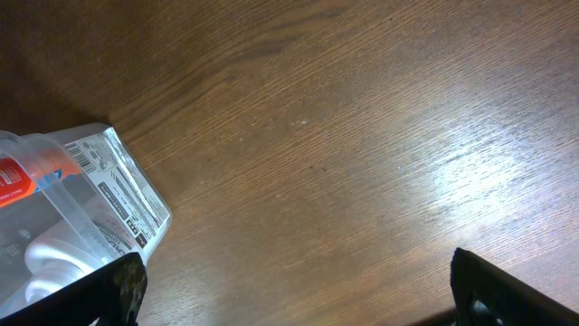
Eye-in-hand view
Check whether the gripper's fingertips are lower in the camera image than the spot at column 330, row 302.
No.
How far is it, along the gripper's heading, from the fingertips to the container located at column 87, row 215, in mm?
78mm.
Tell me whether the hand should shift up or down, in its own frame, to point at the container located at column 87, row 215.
Down.
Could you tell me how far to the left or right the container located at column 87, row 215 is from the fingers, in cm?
Left: 12.5cm.
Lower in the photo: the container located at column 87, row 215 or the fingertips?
The fingertips.
